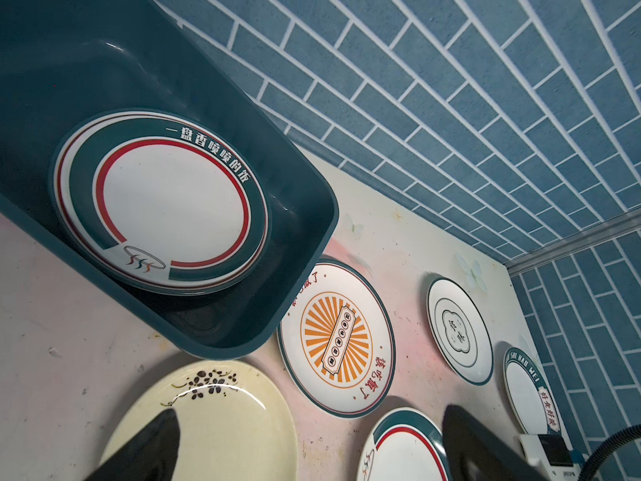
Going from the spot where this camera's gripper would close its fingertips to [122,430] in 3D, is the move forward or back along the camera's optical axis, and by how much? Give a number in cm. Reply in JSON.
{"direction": "forward", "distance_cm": 8.9}

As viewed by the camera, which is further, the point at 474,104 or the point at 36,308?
the point at 474,104

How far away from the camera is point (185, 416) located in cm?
20.9

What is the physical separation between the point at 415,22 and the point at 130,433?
507mm

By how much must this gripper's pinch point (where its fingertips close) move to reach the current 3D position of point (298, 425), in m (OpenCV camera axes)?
(-0.019, 0.120, 0.174)

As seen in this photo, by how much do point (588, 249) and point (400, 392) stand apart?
70.9 cm

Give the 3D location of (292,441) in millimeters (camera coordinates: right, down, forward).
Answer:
(-27, 176, 239)

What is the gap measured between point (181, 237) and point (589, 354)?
912 millimetres

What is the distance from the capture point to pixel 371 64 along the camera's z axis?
409mm

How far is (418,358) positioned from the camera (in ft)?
1.359

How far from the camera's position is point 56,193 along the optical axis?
0.675 ft

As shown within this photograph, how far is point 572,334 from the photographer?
2.267 ft

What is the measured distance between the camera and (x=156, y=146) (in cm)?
29.0

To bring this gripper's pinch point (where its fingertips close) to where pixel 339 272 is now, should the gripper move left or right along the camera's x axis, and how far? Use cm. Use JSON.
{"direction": "right", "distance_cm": 3.0}

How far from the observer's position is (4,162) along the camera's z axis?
8.74 inches

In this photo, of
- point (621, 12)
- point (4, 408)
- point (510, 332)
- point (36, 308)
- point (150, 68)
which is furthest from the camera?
point (510, 332)

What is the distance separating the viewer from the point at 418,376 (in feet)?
1.300

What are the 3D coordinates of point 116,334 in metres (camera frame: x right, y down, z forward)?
(-0.170, 0.073, 0.212)

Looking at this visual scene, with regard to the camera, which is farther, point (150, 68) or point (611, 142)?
point (611, 142)

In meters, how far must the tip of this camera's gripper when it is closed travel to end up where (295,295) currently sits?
0.157

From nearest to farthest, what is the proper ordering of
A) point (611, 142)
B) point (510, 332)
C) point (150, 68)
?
point (150, 68) < point (611, 142) < point (510, 332)

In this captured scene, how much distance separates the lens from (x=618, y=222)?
0.681 meters

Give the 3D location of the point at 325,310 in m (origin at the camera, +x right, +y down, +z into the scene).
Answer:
(0.006, 0.086, 0.345)

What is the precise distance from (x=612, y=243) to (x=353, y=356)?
30.49 inches

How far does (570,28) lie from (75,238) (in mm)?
595

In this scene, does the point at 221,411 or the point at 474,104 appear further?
the point at 474,104

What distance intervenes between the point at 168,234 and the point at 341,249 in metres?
0.244
